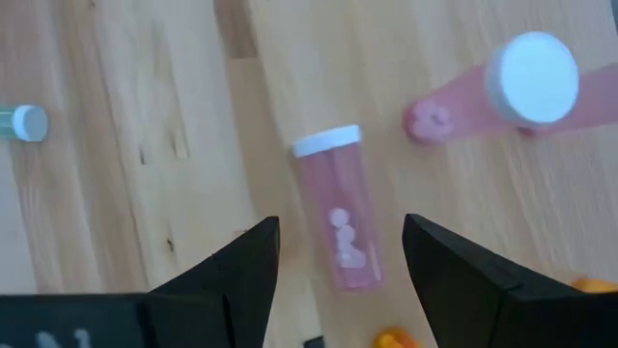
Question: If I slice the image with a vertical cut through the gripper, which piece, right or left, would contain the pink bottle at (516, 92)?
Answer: right

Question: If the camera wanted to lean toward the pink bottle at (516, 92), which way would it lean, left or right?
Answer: right

